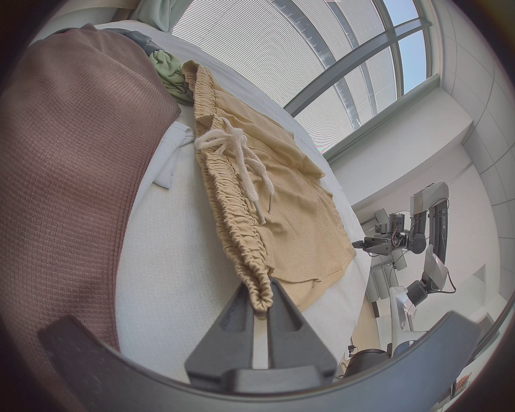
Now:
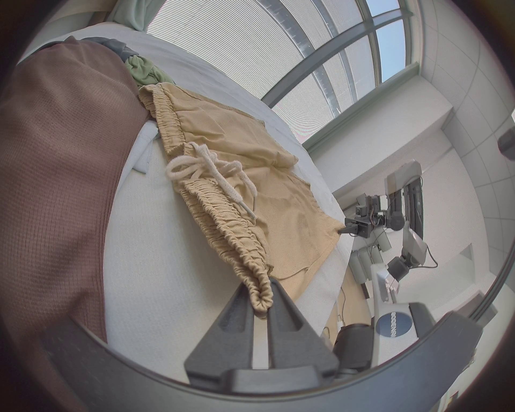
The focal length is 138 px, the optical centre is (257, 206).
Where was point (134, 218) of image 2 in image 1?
[153, 249]
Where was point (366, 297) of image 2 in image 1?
[376, 316]
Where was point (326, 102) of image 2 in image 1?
[346, 113]
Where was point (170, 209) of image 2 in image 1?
[199, 236]
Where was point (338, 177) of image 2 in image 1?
[356, 191]
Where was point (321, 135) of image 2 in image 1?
[340, 148]
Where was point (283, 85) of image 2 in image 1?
[304, 95]
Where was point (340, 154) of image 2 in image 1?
[359, 167]
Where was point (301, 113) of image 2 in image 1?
[321, 124]
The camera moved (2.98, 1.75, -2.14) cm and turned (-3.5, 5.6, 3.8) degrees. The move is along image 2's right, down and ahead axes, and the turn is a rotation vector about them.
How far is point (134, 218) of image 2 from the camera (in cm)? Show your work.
Same point in image 1: (153, 249)
Lens distortion: too large to triangulate
Depth ≈ 9.0 cm
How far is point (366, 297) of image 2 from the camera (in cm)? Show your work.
Same point in image 1: (376, 316)
Lens distortion: too large to triangulate
Depth ≈ 182.7 cm
